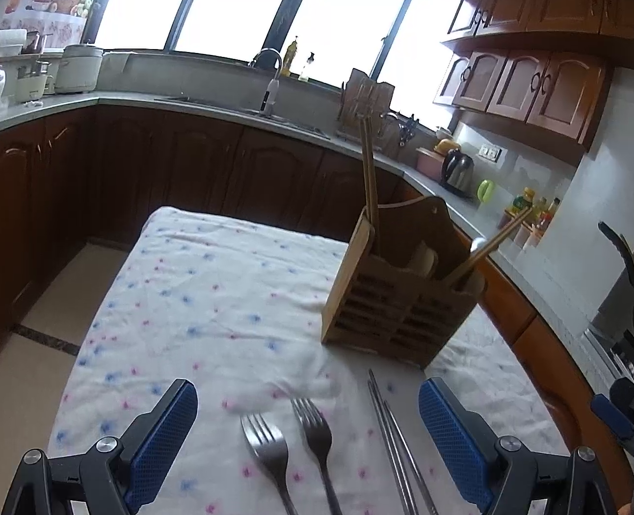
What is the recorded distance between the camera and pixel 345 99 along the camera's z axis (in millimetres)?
1450

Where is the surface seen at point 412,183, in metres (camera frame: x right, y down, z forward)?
(0.374, -0.298, 1.173)

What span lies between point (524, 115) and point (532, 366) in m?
1.104

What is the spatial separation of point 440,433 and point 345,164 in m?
1.116

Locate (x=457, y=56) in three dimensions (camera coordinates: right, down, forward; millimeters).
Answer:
(857, -1269, 1480)

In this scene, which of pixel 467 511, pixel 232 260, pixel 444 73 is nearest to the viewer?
pixel 467 511

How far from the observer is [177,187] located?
47.23 inches

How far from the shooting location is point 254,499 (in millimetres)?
162

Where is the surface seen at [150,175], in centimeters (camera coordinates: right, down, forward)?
(-70.1, -37.3, 117.7)

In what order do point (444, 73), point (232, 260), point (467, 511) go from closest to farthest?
point (467, 511) < point (232, 260) < point (444, 73)

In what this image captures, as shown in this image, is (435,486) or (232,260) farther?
(232,260)

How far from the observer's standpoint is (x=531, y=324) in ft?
1.791

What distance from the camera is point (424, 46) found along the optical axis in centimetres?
139.4

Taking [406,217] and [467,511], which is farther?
[406,217]

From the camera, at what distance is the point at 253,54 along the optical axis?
4.875ft

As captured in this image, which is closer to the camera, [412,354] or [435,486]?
[435,486]

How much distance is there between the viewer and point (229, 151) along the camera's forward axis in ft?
3.698

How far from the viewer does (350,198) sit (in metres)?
1.177

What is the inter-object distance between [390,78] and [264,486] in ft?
5.963

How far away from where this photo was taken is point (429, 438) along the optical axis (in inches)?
10.14

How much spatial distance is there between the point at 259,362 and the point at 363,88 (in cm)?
154.6

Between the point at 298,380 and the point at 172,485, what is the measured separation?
15.2 centimetres

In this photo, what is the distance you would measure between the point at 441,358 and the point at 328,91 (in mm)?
1485
